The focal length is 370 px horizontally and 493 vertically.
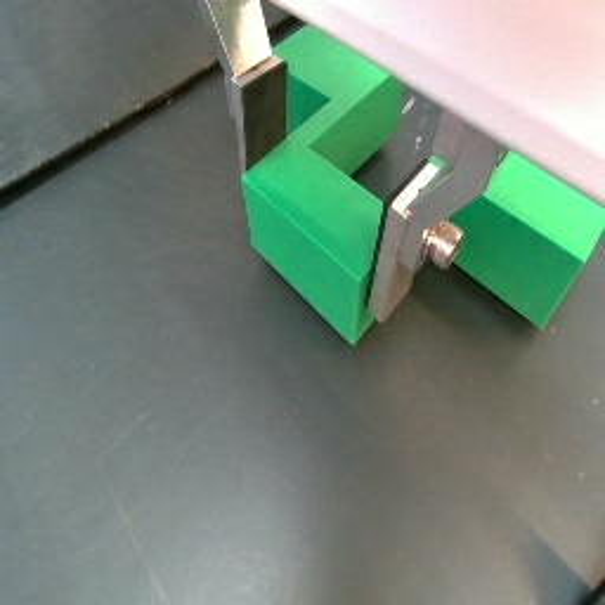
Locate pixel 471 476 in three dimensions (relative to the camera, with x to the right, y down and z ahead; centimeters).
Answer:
(6.0, 4.4, 12.5)

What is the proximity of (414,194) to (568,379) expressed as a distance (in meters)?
0.088

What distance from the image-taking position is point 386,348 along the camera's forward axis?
0.494ft

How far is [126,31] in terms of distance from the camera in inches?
8.96

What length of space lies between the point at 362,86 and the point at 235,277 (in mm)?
98

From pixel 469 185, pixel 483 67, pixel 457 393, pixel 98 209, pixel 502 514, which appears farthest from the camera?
pixel 98 209

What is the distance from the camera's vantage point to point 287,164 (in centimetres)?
15.9

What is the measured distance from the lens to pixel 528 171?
15.1 cm

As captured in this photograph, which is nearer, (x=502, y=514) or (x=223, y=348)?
(x=502, y=514)

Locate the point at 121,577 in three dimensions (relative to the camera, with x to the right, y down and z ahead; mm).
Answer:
(-55, 65, 116)

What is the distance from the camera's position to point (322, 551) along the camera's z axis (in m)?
0.117

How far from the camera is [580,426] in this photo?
13.2 cm

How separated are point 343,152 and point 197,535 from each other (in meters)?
0.144

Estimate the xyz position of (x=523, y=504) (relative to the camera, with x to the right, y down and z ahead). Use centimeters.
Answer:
(7.5, 4.9, 12.0)

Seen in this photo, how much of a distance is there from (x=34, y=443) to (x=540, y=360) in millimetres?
197

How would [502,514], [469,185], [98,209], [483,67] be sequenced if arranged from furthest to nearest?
[98,209] → [502,514] → [469,185] → [483,67]

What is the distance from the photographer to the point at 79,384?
0.150 m

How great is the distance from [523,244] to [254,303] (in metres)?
0.110

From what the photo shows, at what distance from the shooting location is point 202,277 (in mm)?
173

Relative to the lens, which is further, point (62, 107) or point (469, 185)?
point (62, 107)

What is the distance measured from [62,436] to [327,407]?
0.332ft

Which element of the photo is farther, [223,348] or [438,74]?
[223,348]

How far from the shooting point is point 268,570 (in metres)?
0.115
